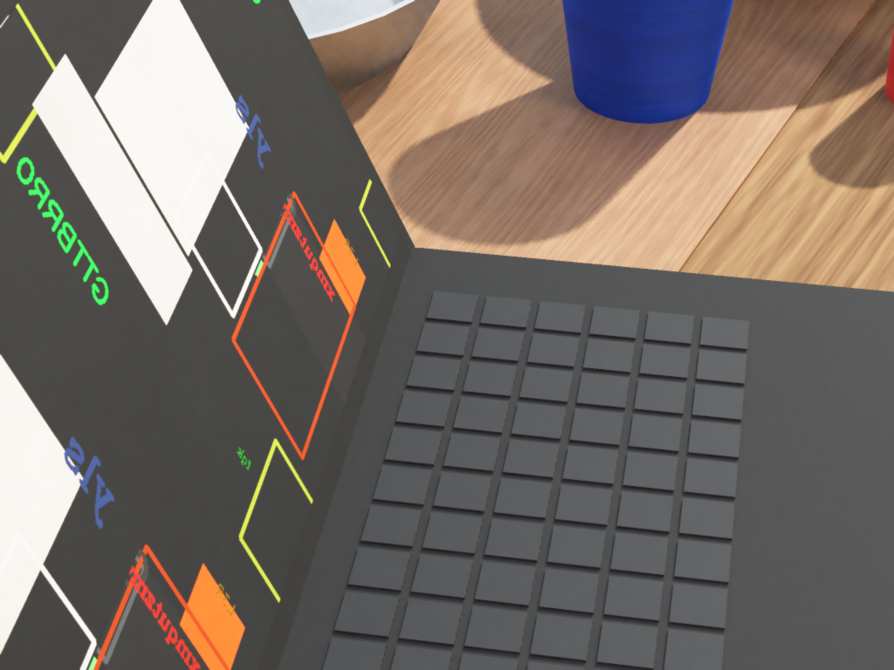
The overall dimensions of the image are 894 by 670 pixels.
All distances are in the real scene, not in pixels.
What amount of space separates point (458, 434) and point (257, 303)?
0.084 meters

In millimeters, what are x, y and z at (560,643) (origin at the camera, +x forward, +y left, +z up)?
(568, -32, -88)

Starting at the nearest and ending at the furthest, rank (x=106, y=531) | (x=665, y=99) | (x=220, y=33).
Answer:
(x=106, y=531), (x=220, y=33), (x=665, y=99)

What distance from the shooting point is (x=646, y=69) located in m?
0.798

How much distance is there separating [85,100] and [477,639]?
187 millimetres

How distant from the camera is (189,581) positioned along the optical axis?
0.528 m

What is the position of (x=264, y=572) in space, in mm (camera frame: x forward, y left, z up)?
(566, 52, -68)

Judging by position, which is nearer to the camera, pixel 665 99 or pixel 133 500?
pixel 133 500

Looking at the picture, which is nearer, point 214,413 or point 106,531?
point 106,531

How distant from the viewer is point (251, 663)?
547 millimetres

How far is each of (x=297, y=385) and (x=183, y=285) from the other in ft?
0.216

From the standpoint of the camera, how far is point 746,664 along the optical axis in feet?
1.845

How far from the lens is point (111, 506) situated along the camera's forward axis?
0.501 metres

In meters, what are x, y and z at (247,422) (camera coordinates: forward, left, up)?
(0.578, 0.058, -0.026)

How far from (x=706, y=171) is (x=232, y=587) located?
320mm

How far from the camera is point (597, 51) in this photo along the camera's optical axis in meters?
0.801

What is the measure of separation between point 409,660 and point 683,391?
150mm

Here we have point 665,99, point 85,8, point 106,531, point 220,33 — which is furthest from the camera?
point 665,99

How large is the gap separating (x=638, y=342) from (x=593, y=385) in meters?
0.030

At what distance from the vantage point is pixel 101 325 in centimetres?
51.6

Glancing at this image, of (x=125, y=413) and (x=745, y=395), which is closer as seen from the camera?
(x=125, y=413)

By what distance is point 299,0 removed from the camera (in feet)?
2.939

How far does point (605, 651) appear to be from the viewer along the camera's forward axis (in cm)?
56.5
